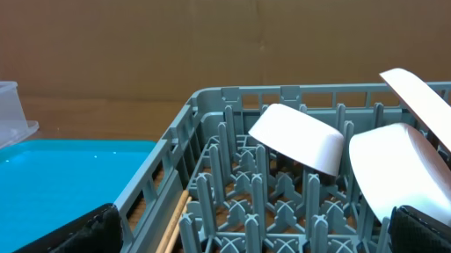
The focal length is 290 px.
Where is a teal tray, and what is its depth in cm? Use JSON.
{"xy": [48, 178], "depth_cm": 42.8}
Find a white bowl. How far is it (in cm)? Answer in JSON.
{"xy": [288, 130], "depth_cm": 30.9}
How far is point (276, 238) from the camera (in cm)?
29.4
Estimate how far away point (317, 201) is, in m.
0.263
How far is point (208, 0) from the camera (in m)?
0.572
